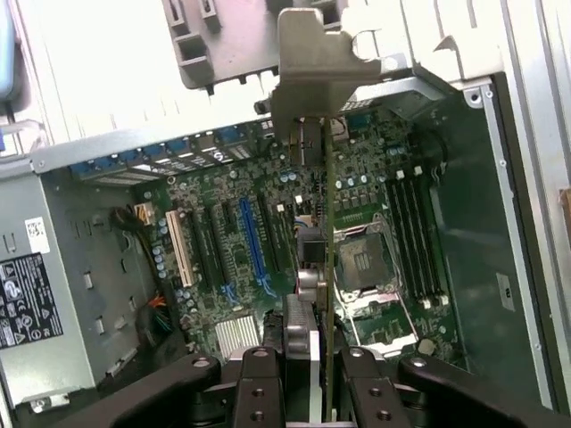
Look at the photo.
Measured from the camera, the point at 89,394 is 25.9 cm away.
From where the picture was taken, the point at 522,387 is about 28.4 cm away.
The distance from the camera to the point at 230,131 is 28.0 cm.
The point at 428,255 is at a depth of 39.9 cm.
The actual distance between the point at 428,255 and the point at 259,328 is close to 21.1 cm.
